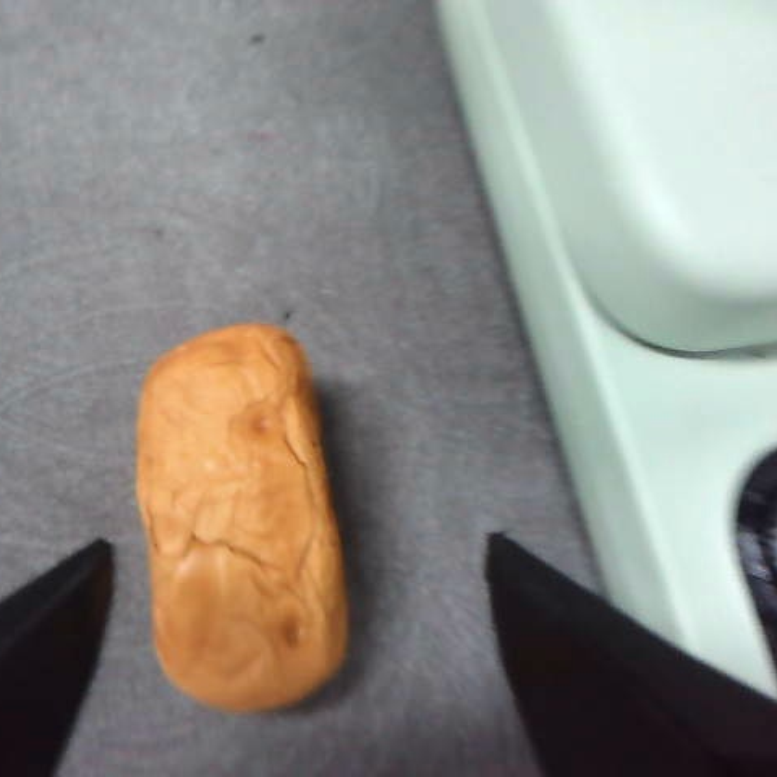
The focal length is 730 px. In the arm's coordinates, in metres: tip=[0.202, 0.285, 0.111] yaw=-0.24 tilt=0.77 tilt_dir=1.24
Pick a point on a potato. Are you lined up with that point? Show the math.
Potato: pixel (242, 510)
Where the gripper would land if lowered vertically: (285, 591)
Offset right in the image ≈ -0.010 m
Offset up in the image ≈ 0.016 m
Image right, in the arm's axes = (cos(yaw), sin(yaw)) = (cos(-0.24), sin(-0.24)) = (0.971, -0.238)
Image up, in the arm's axes = (-sin(yaw), cos(yaw)) = (0.238, 0.971)
Move = offset right × image right + offset up × image up = -0.010 × (0.971, -0.238) + 0.016 × (0.238, 0.971) = (-0.006, 0.018) m
New position = tip + move = (0.202, 0.285) + (-0.006, 0.018) = (0.196, 0.303) m
Distance to move = √((-0.006)² + 0.018²) = 0.019 m
Lined up (within 0.02 m)? 0.019 < 0.02, so yes
